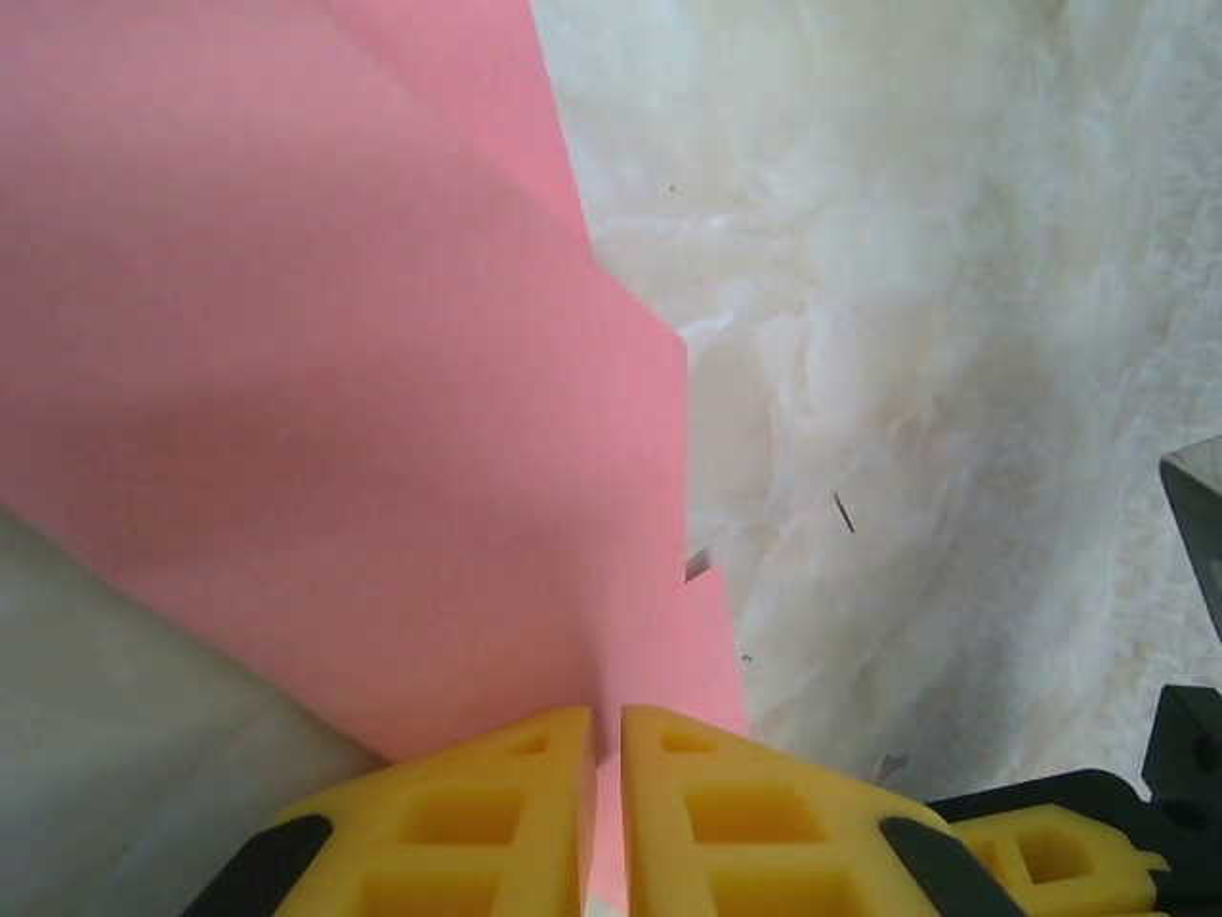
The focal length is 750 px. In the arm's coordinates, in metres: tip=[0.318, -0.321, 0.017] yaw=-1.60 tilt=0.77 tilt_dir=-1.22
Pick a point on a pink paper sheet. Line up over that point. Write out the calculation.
Pink paper sheet: pixel (337, 402)
Going straight down, the gripper lands at: (588, 729)
Error right in the picture ≈ -0.029 m
Error up in the picture ≈ 0.044 m
Picture right, in the arm's axes = (cos(yaw), sin(yaw)) = (cos(-1.60), sin(-1.60)) = (-0.029, -1.000)
Picture up, in the arm's axes = (-sin(yaw), cos(yaw)) = (1.000, -0.029)
Move = error right × picture right + error up × picture up = -0.029 × (-0.029, -1.000) + 0.044 × (1.000, -0.029) = (0.045, 0.028) m
Goal = tip + move = (0.318, -0.321) + (0.045, 0.028) = (0.363, -0.293) m
Distance to move = √(0.045² + 0.028²) = 0.053 m
Lined up to begin with (within 0.02 m)? 0.053 ≥ 0.02, so no
